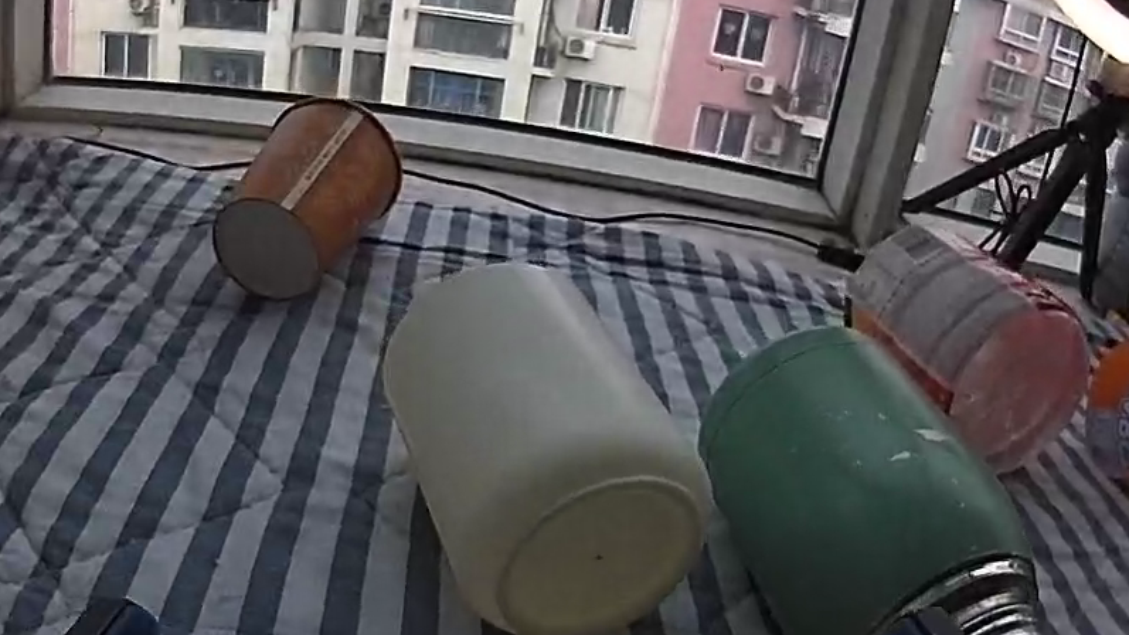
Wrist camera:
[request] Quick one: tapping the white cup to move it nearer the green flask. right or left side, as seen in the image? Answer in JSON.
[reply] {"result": "left"}
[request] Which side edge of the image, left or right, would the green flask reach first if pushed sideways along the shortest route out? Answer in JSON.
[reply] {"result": "right"}
